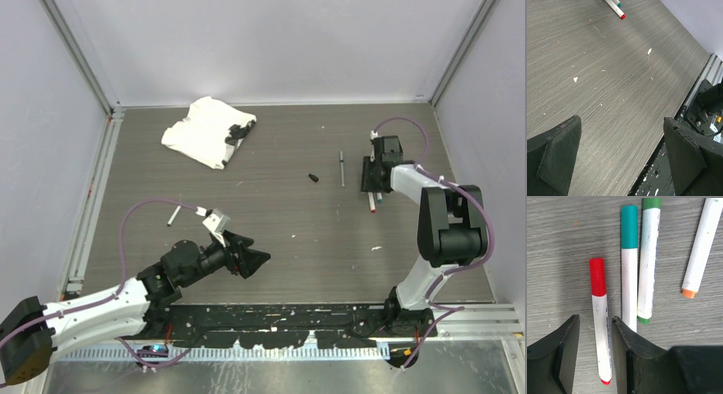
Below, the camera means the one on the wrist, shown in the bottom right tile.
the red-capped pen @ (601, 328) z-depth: 15.3 centimeters
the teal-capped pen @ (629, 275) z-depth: 14.5 centimeters
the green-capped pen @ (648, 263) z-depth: 14.3 centimeters
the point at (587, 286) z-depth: 15.0 centimeters
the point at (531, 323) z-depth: 15.1 centimeters
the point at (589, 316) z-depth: 15.8 centimeters
